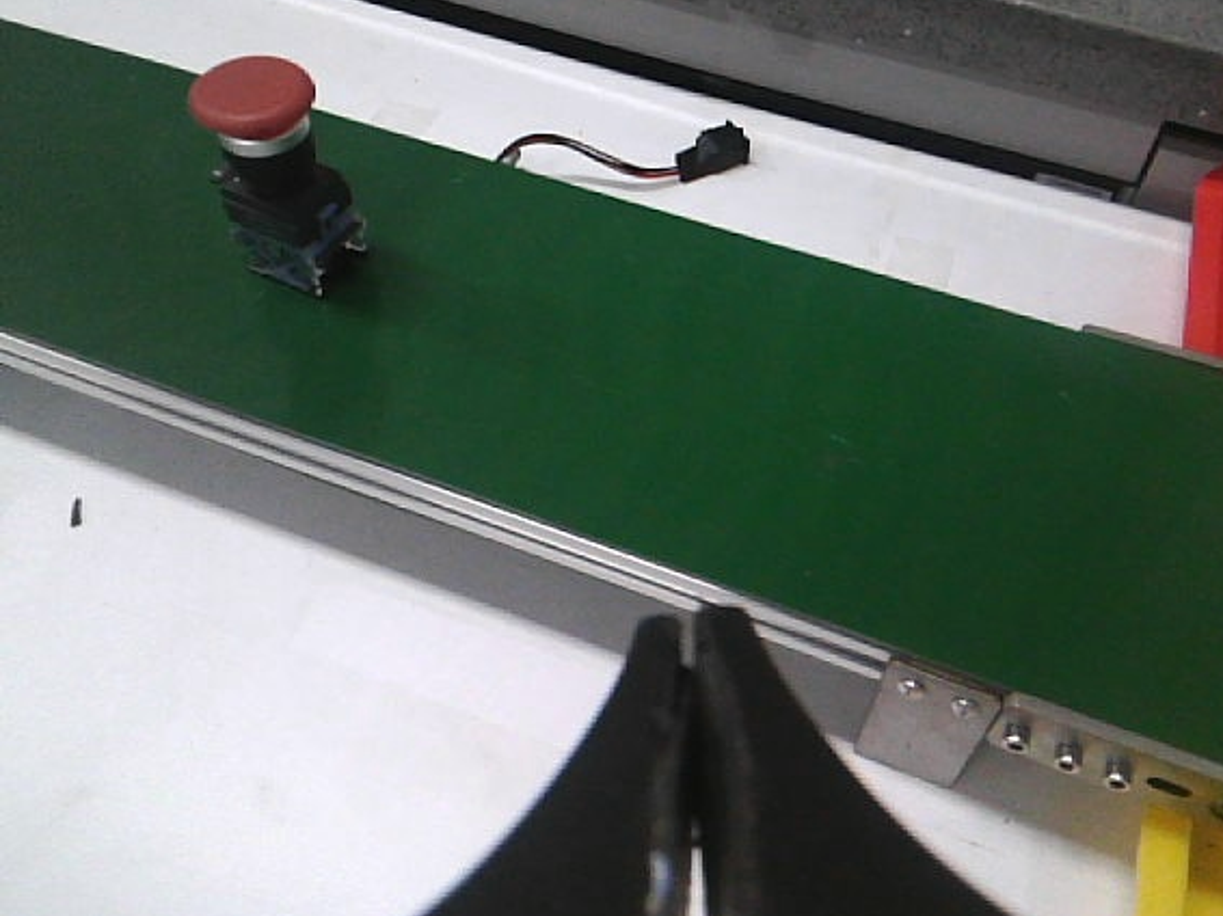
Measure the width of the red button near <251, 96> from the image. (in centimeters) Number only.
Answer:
3.6
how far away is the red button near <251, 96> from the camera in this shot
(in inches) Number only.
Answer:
12.8
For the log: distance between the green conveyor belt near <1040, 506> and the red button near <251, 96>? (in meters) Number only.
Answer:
0.276
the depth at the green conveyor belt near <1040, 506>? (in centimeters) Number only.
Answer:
34.2
